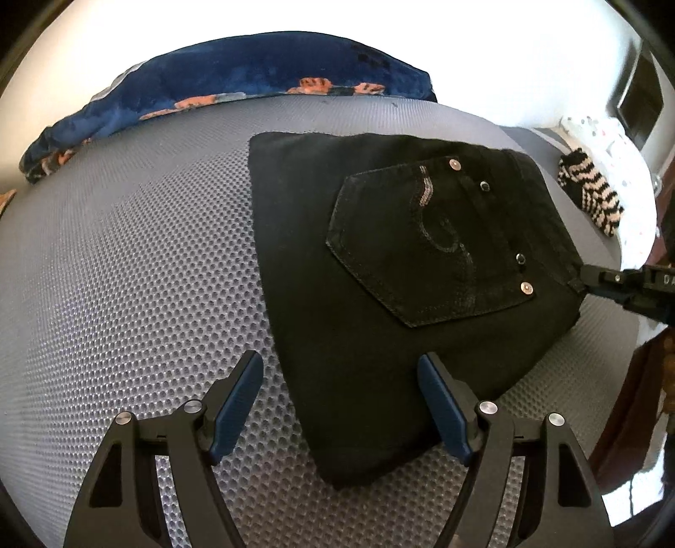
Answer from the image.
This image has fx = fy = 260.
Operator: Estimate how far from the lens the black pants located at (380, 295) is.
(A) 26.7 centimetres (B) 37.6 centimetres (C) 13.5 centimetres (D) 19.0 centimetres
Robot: (C)
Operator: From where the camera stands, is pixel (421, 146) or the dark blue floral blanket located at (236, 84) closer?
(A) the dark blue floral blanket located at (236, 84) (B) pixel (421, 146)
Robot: (B)
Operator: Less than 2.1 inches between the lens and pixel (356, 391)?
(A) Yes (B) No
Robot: (B)
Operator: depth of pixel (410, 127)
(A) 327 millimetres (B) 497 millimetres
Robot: (A)
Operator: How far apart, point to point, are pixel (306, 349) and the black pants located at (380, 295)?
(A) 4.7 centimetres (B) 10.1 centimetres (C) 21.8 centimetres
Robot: (A)
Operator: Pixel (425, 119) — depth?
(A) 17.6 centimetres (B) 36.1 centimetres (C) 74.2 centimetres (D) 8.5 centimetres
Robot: (B)
